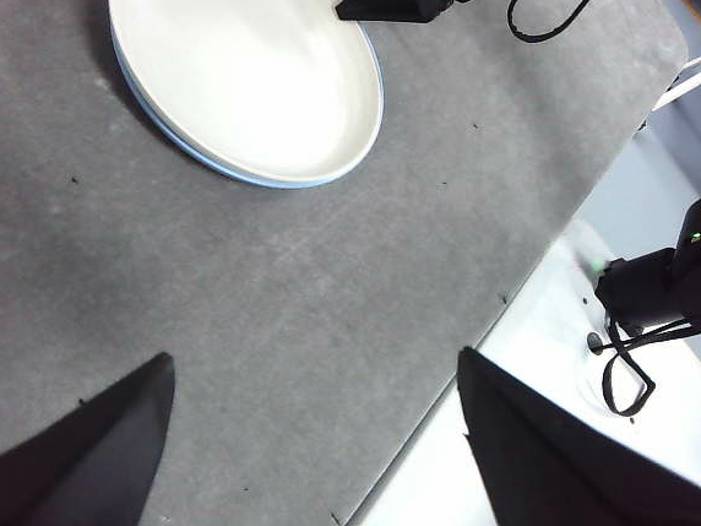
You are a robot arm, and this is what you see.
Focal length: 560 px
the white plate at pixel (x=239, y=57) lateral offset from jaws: Left: 5.7 centimeters.
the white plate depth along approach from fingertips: 31.3 centimeters.
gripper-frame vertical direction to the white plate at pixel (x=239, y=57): Up.
